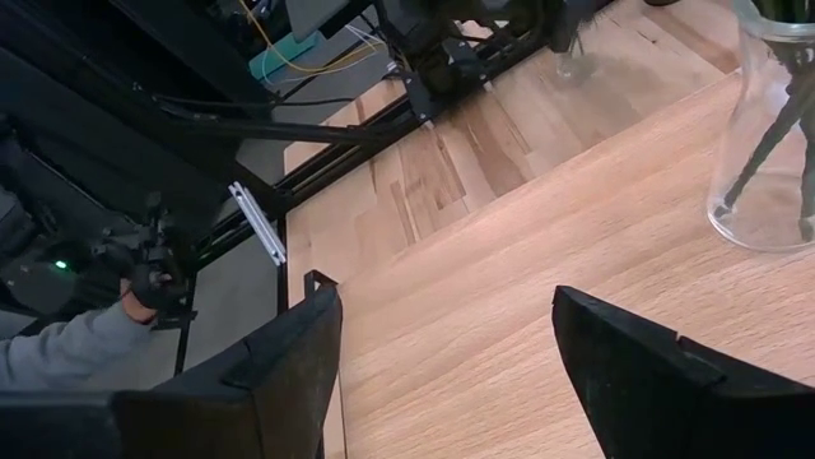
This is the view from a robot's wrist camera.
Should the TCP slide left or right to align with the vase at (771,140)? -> right
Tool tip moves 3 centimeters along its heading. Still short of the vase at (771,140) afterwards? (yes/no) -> yes
